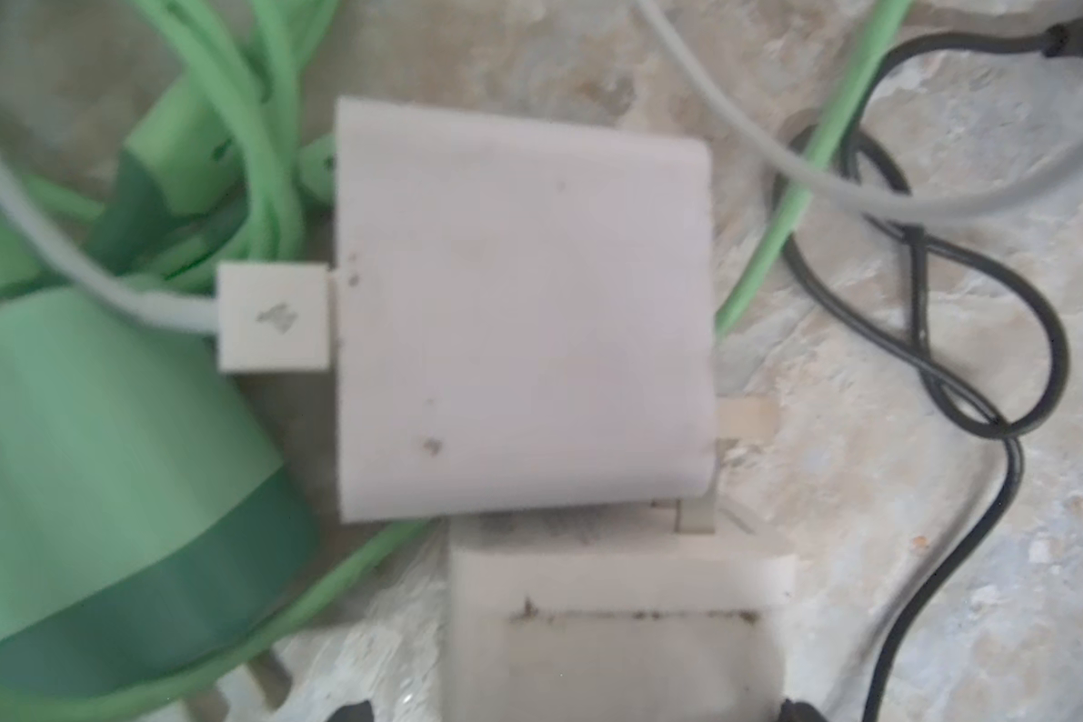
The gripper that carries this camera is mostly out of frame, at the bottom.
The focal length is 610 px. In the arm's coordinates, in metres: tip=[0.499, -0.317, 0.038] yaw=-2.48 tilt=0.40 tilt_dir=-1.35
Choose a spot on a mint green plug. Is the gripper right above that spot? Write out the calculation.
Mint green plug: pixel (54, 466)
Going straight down, the gripper lands at: (572, 721)
Error right in the image ≈ -0.064 m
Error up in the image ≈ 0.043 m
Image right, in the arm's axes = (cos(yaw), sin(yaw)) = (cos(-2.48), sin(-2.48)) = (-0.789, -0.614)
Image up, in the arm's axes = (-sin(yaw), cos(yaw)) = (0.614, -0.789)
Move = error right × image right + error up × image up = -0.064 × (-0.789, -0.614) + 0.043 × (0.614, -0.789) = (0.077, 0.005) m
Goal = tip + move = (0.499, -0.317) + (0.077, 0.005) = (0.576, -0.312) m
Distance to move = √(0.077² + 0.005²) = 0.077 m
Lined up (within 0.02 m)? 0.077 ≥ 0.02, so no
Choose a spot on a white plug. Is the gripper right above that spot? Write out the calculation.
White plug: pixel (612, 701)
Going straight down, the gripper lands at: (572, 721)
Error right in the image ≈ 0.002 m
Error up in the image ≈ 0.014 m
Image right, in the arm's axes = (cos(yaw), sin(yaw)) = (cos(-2.48), sin(-2.48)) = (-0.789, -0.614)
Image up, in the arm's axes = (-sin(yaw), cos(yaw)) = (0.614, -0.789)
Move = error right × image right + error up × image up = 0.002 × (-0.789, -0.614) + 0.014 × (0.614, -0.789) = (0.007, -0.012) m
Goal = tip + move = (0.499, -0.317) + (0.007, -0.012) = (0.506, -0.329) m
Distance to move = √(0.007² + (-0.012)²) = 0.014 m
Lined up (within 0.02 m)? 0.014 < 0.02, so yes
